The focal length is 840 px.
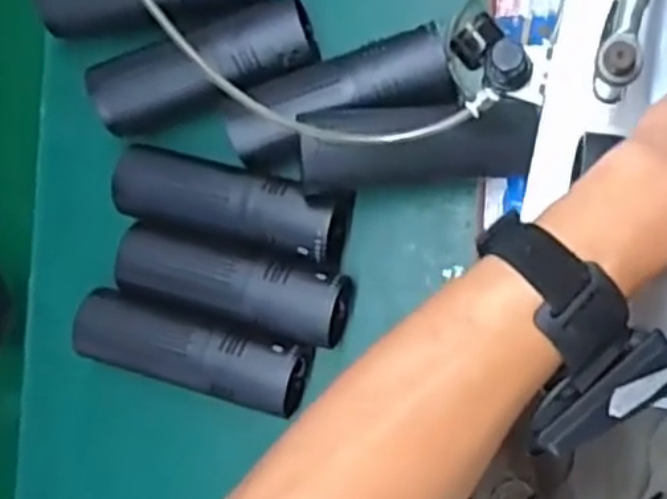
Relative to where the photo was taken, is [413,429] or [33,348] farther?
[33,348]

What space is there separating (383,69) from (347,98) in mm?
34

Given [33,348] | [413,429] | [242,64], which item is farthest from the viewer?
[33,348]

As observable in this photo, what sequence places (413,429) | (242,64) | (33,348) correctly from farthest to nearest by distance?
(33,348) → (242,64) → (413,429)

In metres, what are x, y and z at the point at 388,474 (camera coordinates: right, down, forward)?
(0.020, 0.081, 0.297)

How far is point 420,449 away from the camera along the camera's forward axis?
11.80 inches

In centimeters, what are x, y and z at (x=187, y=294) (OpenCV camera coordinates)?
(-10.2, 3.4, 61.3)

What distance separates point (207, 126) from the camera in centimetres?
62.9

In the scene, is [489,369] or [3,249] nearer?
[489,369]

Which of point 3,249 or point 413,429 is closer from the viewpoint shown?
point 413,429

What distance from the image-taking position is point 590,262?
317mm

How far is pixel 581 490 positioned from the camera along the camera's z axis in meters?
1.287

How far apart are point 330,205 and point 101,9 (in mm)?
233

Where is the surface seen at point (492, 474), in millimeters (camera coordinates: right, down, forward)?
(236, 333, 1206)

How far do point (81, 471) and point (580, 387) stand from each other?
486 millimetres

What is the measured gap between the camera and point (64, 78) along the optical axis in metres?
0.709

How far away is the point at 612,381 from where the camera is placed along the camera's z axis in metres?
0.338

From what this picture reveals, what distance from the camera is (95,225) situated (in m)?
0.707

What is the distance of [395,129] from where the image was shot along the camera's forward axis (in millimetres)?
580

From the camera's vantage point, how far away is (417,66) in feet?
1.950

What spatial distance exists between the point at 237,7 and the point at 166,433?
349mm

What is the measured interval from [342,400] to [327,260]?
0.290 meters

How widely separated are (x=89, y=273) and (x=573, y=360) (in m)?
0.482
